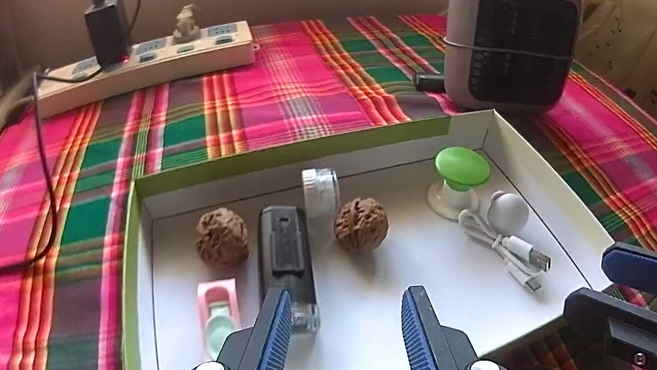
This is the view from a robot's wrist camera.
Tell me the distance between the walnut at (x=360, y=222) and the white power strip at (x=225, y=45). (in cm) Answer in JSON.

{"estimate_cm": 26.1}

Tell me how wide the walnut at (x=360, y=222) is. (in cm) Answer in JSON.

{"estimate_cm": 2.7}

Which is at less depth: the walnut at (x=360, y=222) or the white power strip at (x=225, y=45)? Answer in JSON.

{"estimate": "walnut"}

